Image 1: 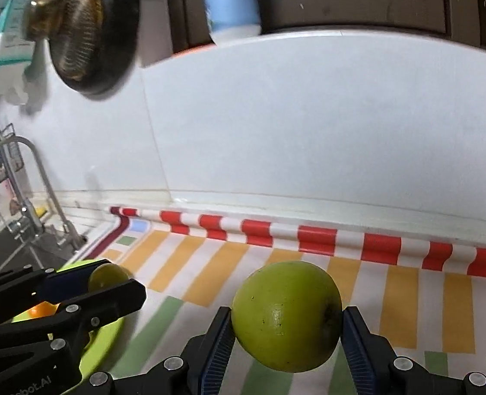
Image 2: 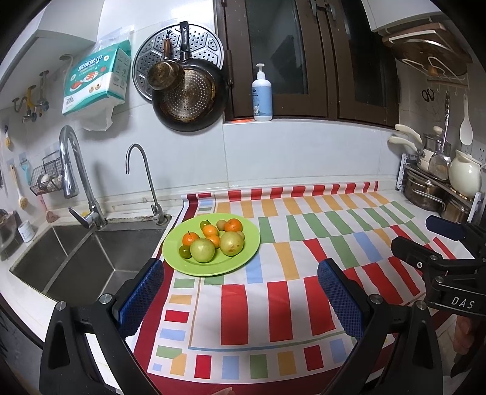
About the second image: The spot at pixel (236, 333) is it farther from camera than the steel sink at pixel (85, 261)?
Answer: no
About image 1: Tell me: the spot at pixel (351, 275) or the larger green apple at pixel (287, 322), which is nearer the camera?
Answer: For the spot at pixel (351, 275) versus the larger green apple at pixel (287, 322), closer to the camera is the larger green apple at pixel (287, 322).
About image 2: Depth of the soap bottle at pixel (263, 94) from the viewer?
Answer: Along the camera's viewing axis, the soap bottle at pixel (263, 94) is 47.8 cm out.
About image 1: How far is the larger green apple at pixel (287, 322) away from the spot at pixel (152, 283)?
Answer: The 3D distance between the larger green apple at pixel (287, 322) and the spot at pixel (152, 283) comes to 26.9 cm.
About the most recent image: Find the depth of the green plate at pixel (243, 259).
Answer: The camera is separated from the green plate at pixel (243, 259) by 34.8 cm.
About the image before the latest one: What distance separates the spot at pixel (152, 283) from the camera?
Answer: The distance between the lens and the spot at pixel (152, 283) is 31.0 cm.
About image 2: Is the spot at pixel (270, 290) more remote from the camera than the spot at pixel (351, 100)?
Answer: no
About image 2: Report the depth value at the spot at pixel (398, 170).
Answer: The distance between the lens and the spot at pixel (398, 170) is 58.6 cm.
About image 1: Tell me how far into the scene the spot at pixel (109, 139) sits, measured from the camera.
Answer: The picture puts the spot at pixel (109, 139) at a depth of 40.4 cm.
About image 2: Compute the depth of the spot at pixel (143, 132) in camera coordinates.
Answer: Relative to the camera, the spot at pixel (143, 132) sits at a depth of 51.0 cm.
